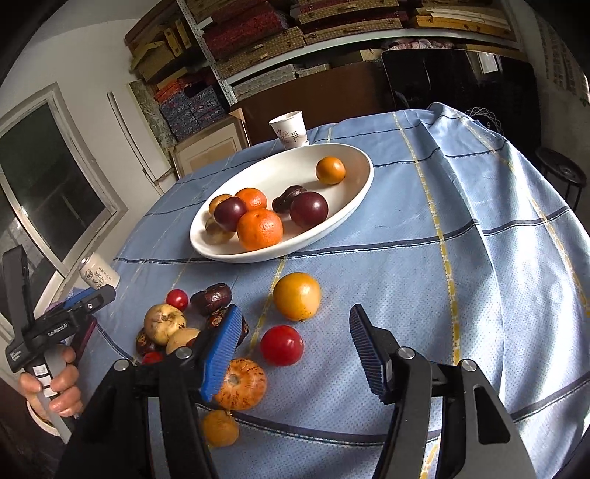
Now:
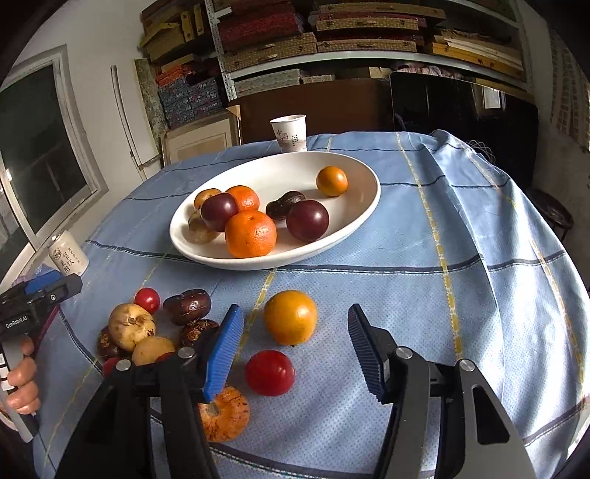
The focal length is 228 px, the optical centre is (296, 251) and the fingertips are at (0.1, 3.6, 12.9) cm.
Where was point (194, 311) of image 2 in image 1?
[217, 301]
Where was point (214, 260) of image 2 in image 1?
[230, 256]
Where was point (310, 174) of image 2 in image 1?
[310, 167]
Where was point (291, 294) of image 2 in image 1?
[295, 276]
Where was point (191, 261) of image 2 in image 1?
[212, 260]
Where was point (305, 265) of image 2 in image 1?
[312, 251]
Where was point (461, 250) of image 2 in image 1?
[457, 218]
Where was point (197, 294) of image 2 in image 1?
[218, 287]
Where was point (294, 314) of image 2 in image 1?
[298, 293]
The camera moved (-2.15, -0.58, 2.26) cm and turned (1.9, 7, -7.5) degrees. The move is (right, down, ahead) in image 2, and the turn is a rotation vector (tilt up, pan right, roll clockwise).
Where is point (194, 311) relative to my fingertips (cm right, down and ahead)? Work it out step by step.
In image 1: (217, 301)
Lens distortion: too large to triangulate
Estimated depth ≈ 15.6 cm
Right of the camera ≈ -7.7 cm
Down from the camera ≈ 4.6 cm
Offset = (right, down, depth) - fingertips = (-7.7, 4.6, 15.6) - (0.1, 3.6, 12.9) = (-7.8, 1.0, 2.7) cm
Is that point where the fingertips would close? no
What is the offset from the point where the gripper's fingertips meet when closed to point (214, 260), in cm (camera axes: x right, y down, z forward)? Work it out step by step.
In image 1: (230, 256)
Lens distortion: too large to triangulate
Estimated depth ≈ 17.7 cm
Right of the camera ≈ -6.7 cm
Down from the camera ≈ 0.7 cm
Offset = (right, down, depth) - fingertips = (-6.7, 0.7, 17.7) - (0.1, 3.6, 12.9) = (-6.8, -2.9, 4.8) cm
Is that point where the fingertips would close? no
